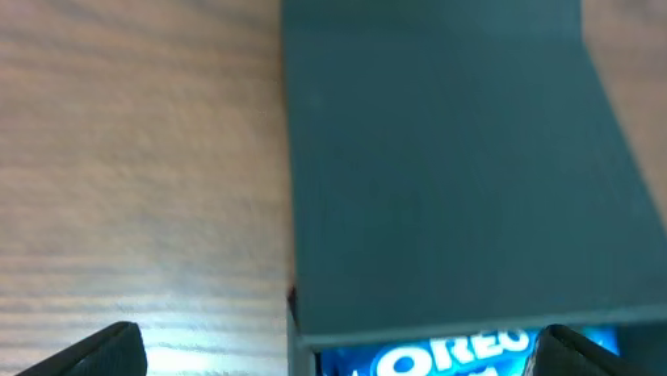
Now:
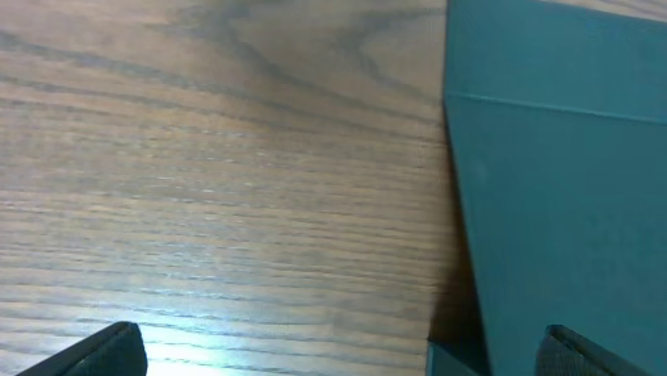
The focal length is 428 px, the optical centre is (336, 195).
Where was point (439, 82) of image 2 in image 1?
[276, 9]
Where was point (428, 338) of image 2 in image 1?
[288, 299]
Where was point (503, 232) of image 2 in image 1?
[333, 171]
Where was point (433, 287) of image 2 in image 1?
[289, 242]
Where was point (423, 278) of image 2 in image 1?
[276, 233]
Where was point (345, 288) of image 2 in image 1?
[185, 252]
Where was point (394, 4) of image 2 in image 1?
out of view
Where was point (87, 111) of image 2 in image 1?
out of view
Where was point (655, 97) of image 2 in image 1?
[541, 7]
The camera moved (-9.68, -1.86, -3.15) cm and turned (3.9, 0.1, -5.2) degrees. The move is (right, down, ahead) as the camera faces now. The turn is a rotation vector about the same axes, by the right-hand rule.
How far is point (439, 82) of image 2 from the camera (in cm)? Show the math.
In image 1: (276, 9)
Lens distortion: small
With the camera's turn undone = (276, 9) rotated by (-3.9, -0.1, 5.2) degrees = (292, 38)
Parallax in x = 292 - 439 = -147 px
Pixels from centre = 292 - 336 = -44 px
Depth = (focal length * move right - pixels from centre * move ahead) / parallax = (428 * (-9.68) - (-44) * (-3.15)) / (-147) = (-4143.04 - 138.6) / (-147) = -4281.64 / (-147) = 29.1 cm
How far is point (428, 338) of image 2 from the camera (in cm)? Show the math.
In image 1: (288, 299)
Lens distortion: small
With the camera's turn undone = (288, 299) rotated by (-3.9, -0.1, 5.2) degrees = (276, 325)
Parallax in x = 276 - 428 = -152 px
Pixels from centre = 276 - 336 = -60 px
Depth = (focal length * move right - pixels from centre * move ahead) / parallax = (428 * (-9.68) - (-60) * (-3.15)) / (-152) = (-4143.04 - 189) / (-152) = -4332.04 / (-152) = 28.5 cm
